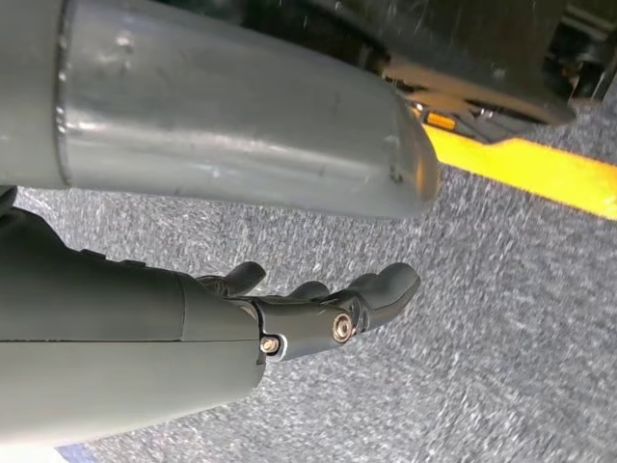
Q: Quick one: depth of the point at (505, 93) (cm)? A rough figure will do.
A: The point at (505, 93) is at a depth of 15 centimeters.
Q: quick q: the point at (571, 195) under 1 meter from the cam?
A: Yes.
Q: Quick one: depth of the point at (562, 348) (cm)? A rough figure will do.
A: In camera coordinates, the point at (562, 348) has a depth of 46 centimeters.
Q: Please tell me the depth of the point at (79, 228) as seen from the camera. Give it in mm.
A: The depth of the point at (79, 228) is 742 millimeters.
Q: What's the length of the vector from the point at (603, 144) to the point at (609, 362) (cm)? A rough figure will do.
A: Measured point to point, the point at (603, 144) and the point at (609, 362) are 22 centimeters apart.
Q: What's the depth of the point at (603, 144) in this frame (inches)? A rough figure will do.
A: The distance between the lens and the point at (603, 144) is 17 inches.
